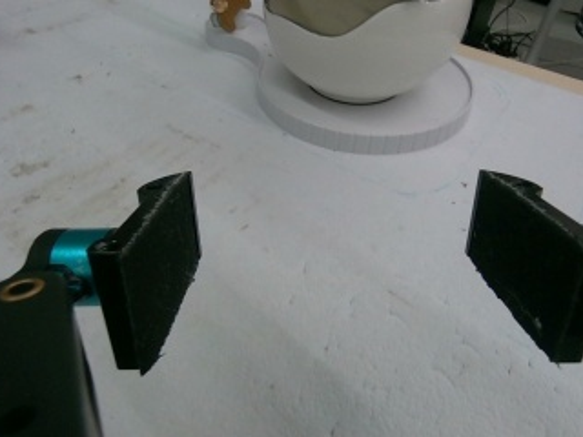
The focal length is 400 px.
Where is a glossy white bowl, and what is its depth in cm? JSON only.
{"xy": [365, 66], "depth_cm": 23.6}
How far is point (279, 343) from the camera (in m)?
0.17
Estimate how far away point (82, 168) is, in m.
0.25
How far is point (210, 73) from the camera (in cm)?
33.4
